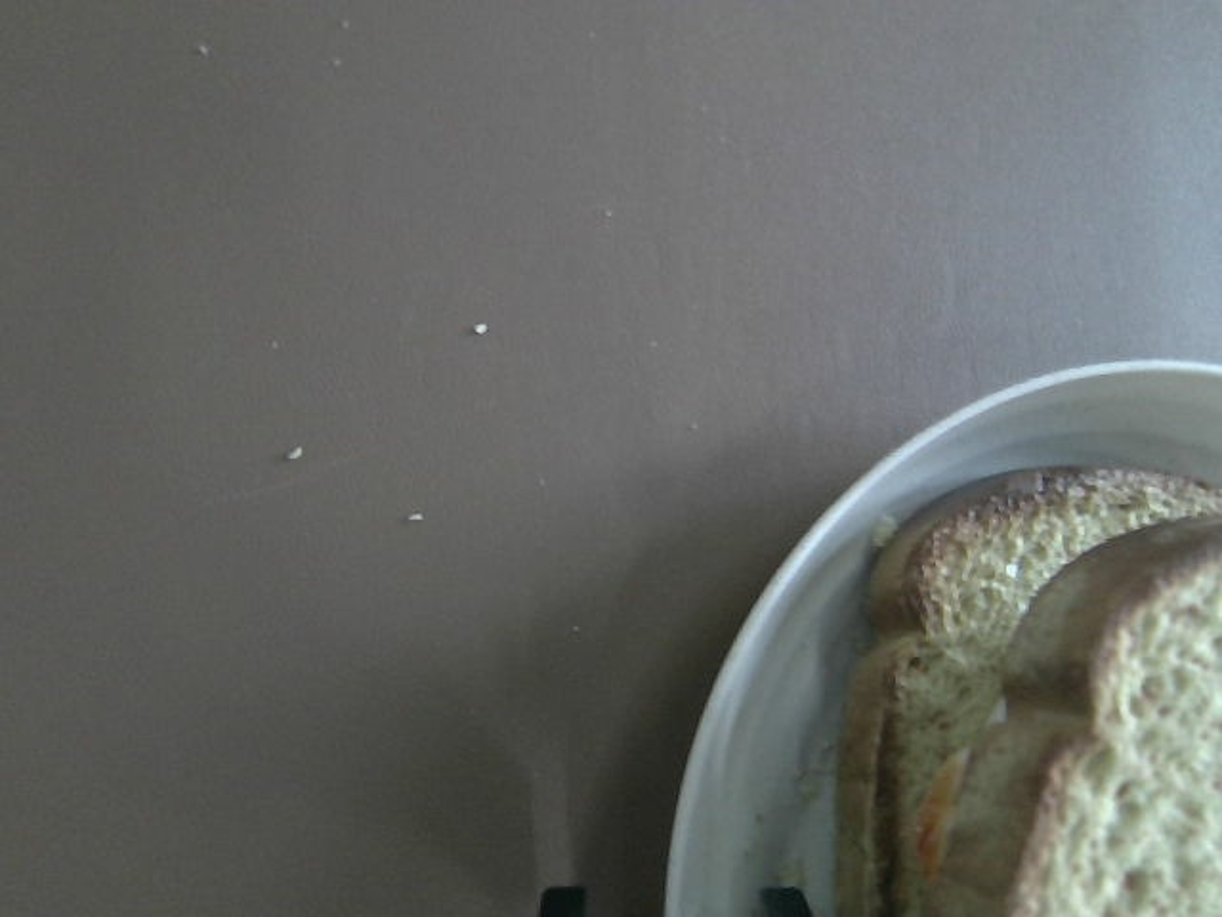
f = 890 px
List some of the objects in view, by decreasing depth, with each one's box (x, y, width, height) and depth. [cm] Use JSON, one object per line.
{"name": "bread crumb", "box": [871, 514, 28, 34], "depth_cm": 17.2}
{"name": "bread crumb", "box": [794, 768, 31, 36], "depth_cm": 17.2}
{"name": "bread crumb", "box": [773, 860, 31, 28], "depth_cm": 17.0}
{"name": "white bowl", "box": [666, 361, 556, 556], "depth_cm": 16.8}
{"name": "bread sandwich", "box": [836, 468, 386, 449], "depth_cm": 16.2}

